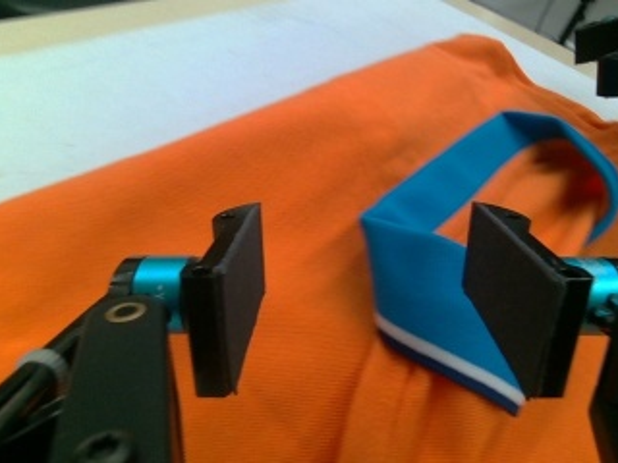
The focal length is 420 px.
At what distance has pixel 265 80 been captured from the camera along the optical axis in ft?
0.921

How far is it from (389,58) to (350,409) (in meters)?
0.257

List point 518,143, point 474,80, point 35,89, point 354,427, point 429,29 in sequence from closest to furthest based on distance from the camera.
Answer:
point 354,427 < point 35,89 < point 518,143 < point 474,80 < point 429,29

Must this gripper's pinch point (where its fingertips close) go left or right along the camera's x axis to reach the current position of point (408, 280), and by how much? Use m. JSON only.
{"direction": "right", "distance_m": 0.024}

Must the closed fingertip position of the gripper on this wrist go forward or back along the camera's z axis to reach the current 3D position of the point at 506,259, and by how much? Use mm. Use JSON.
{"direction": "back", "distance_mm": 25}

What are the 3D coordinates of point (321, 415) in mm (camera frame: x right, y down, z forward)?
(4, 63, 142)

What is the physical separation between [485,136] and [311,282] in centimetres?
14.8

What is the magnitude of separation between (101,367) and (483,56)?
36.1 cm

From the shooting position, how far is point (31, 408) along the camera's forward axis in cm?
6.3

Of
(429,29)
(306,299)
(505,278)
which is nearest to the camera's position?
(505,278)

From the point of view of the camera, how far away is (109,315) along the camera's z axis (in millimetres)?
68

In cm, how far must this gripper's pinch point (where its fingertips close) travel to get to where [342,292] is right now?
6.5

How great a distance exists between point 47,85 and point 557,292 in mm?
265

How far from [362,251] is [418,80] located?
16.7 cm

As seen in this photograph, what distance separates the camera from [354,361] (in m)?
0.155

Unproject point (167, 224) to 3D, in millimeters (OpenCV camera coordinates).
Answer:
(-59, -3, 178)

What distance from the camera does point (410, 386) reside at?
147 mm

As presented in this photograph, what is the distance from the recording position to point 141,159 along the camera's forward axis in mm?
190

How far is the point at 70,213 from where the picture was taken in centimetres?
16.6

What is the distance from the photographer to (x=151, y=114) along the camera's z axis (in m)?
0.235

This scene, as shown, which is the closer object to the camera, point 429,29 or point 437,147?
point 437,147

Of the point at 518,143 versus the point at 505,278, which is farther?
the point at 518,143

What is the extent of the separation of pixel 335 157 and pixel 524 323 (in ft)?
0.502

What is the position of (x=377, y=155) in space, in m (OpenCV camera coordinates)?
(0.038, -0.042, 0.229)

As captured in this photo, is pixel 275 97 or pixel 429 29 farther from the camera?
pixel 429 29

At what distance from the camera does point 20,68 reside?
241 millimetres

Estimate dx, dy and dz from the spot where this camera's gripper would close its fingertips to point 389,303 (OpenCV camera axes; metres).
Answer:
(0.017, 0.021, 0.050)
